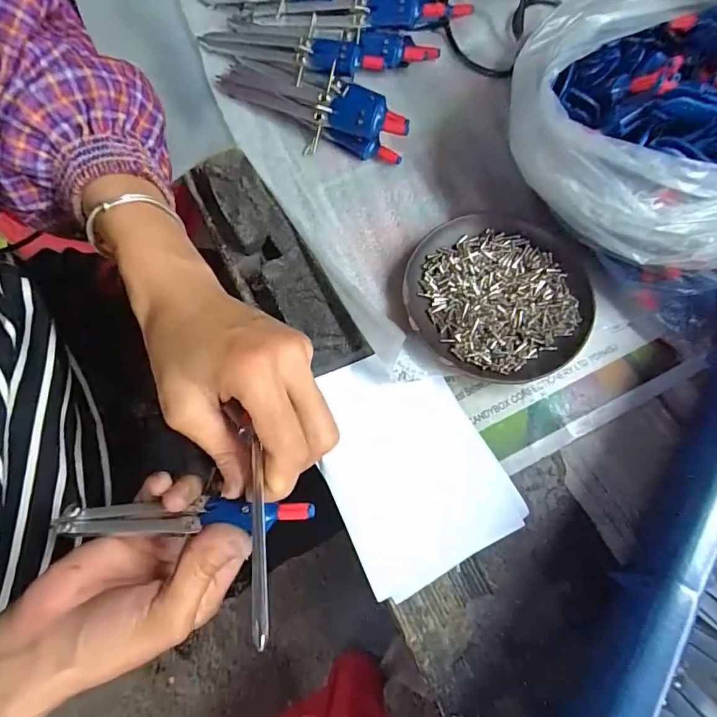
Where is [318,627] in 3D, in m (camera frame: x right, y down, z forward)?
(-0.070, 0.468, 0.812)

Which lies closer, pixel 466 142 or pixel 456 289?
pixel 456 289

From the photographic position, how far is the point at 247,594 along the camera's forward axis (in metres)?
0.84

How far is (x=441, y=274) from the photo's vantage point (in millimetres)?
309

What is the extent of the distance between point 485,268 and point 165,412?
0.705 feet

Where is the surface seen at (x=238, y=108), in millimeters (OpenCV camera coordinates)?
(-92, -192, 359)

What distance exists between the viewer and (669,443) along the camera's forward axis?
0.943 ft

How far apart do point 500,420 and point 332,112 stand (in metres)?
0.24

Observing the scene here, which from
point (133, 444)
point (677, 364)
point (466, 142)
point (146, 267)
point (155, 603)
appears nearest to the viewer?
point (155, 603)

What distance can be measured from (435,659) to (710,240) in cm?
27.1

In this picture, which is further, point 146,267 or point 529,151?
point 529,151

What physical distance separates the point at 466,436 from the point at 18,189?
0.30m

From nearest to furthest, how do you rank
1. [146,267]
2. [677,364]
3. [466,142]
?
[146,267], [677,364], [466,142]

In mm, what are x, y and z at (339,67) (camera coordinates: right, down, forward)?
(-14, -221, 354)

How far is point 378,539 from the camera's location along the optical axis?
273 mm

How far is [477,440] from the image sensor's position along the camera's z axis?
11.40 inches

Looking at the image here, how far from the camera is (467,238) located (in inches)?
12.53

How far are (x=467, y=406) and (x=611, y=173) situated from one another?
155mm

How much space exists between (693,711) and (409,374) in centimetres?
20.2

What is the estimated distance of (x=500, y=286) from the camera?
1.008ft

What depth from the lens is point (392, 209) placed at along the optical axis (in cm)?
33.9

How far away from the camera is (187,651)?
0.80 metres
